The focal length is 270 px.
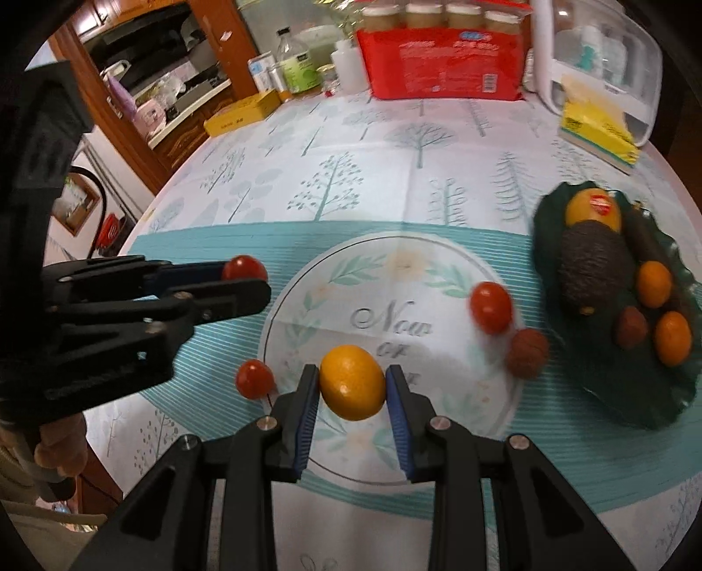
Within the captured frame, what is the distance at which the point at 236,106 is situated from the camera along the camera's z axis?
1.584 feet

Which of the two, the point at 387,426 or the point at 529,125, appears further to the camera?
the point at 529,125

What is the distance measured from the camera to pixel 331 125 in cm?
37.1

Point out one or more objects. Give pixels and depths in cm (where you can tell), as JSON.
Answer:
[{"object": "yellow citrus", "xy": [352, 382], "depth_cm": 10.4}, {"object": "brown fruit", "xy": [528, 352], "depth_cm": 13.3}, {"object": "dark green dish", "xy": [649, 403]}, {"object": "desk", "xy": [438, 153], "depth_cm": 27.5}]

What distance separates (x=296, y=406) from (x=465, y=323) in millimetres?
139

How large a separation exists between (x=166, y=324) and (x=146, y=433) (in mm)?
236

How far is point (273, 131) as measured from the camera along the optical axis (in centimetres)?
41.8

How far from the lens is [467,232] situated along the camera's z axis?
214mm

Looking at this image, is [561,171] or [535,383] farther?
[561,171]

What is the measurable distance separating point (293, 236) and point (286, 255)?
0.93 inches

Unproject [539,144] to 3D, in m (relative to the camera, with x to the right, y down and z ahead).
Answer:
(0.258, -0.217, 0.254)

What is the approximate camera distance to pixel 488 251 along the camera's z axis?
20.1 centimetres

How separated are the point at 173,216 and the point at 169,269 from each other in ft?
1.16

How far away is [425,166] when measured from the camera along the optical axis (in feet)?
0.88

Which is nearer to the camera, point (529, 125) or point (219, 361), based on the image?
point (219, 361)

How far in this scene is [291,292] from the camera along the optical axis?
227 mm

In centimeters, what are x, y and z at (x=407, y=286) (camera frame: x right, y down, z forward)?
(4.3, -1.2, 20.4)

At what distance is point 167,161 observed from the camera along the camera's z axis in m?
1.01
